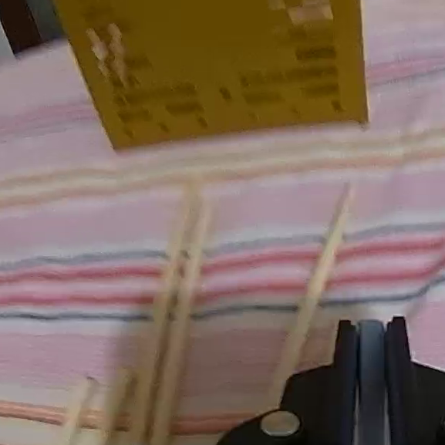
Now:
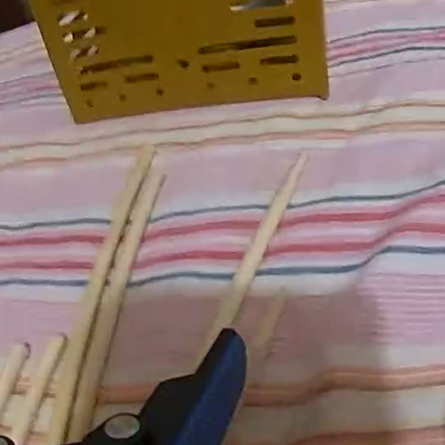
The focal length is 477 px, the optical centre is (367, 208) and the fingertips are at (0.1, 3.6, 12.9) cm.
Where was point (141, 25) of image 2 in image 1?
[182, 57]
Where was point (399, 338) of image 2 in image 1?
out of view
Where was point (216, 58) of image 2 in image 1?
[257, 88]
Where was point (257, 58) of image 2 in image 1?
[299, 87]
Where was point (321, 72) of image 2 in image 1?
[361, 100]
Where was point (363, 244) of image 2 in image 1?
[417, 273]
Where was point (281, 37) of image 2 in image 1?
[322, 68]
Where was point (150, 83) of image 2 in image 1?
[192, 113]
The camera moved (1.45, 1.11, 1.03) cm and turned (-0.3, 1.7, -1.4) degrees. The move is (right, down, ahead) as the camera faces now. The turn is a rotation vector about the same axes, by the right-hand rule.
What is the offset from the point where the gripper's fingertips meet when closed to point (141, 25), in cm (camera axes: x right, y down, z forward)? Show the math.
Same point in image 1: (182, 57)
Lens distortion: too large to triangulate
Estimated depth ≈ 20.3 cm
Right of the camera ≈ -11.1 cm
Down from the camera ≈ -9.0 cm
Offset = (right, down, depth) − fingertips = (-11.1, -9.0, 20.3) − (0.1, 3.6, 12.9) = (-11.2, -12.6, 7.4) cm
Between the fingers? no
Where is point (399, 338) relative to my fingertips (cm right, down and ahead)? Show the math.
Same point in image 1: out of view, so can't triangulate
Estimated depth ≈ 14.4 cm
Right of the camera = (x − centre x) × depth / focal length = (399 − 367) × 14.4 / 477 = 1.0 cm
Down from the camera = (y − centre y) × depth / focal length = (338 − 208) × 14.4 / 477 = 3.9 cm
Offset = (right, down, depth) − fingertips = (1.0, 3.9, 14.4) − (0.1, 3.6, 12.9) = (0.9, 0.3, 1.5) cm
Between the fingers? maybe
